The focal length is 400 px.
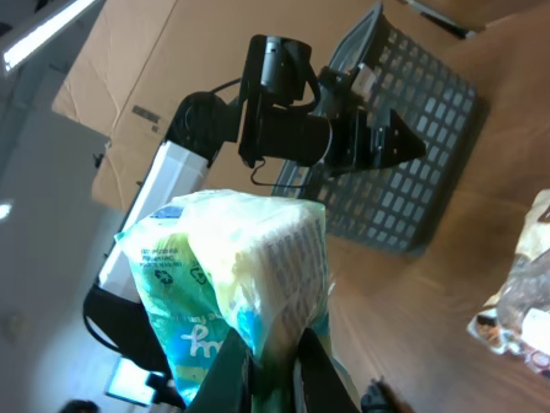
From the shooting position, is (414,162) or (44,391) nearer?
(414,162)

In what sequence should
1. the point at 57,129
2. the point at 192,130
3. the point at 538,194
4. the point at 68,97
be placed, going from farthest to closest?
1. the point at 57,129
2. the point at 68,97
3. the point at 538,194
4. the point at 192,130

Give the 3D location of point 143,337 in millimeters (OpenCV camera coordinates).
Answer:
(-148, 146, 450)

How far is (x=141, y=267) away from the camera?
101mm

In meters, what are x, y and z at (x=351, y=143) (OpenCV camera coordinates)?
(0.088, -0.072, 0.452)

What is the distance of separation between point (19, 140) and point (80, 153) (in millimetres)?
446

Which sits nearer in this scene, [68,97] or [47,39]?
[68,97]

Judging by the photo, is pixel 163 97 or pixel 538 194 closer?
pixel 538 194

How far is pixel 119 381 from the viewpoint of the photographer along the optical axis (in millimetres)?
2929

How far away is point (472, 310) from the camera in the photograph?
566 mm

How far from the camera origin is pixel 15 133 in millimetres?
3037

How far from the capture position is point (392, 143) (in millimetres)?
435

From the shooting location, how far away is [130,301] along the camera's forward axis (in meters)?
0.444

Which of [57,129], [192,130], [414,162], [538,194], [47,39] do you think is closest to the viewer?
[192,130]

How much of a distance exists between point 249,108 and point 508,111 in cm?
50.2

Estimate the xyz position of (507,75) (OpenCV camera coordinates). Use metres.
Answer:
(0.432, -0.243, 0.719)

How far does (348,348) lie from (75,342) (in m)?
3.172

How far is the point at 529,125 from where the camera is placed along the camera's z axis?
60.6 centimetres

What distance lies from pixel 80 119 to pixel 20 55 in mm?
1918

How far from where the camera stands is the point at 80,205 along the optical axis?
3.252 m

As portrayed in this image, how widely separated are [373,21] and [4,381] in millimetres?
3948

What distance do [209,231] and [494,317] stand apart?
49.0 cm

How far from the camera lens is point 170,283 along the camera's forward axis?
0.100 m
